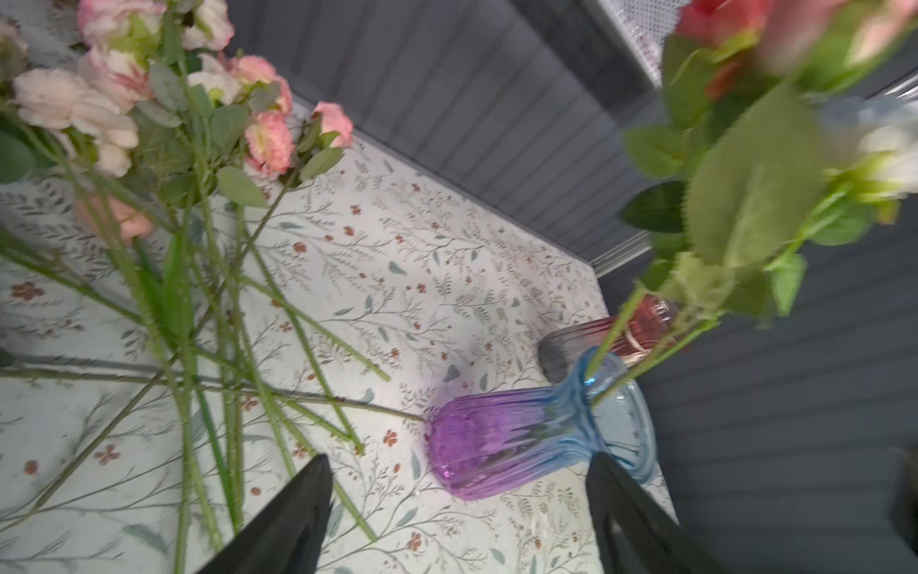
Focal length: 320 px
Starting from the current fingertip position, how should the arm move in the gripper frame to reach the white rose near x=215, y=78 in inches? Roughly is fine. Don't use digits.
Left: nine inches, up: five inches, forward: twelve inches

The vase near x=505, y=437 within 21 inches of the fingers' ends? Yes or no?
Yes

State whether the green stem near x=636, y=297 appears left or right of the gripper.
Right

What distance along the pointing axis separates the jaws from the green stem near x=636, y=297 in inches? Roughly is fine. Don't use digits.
Six inches

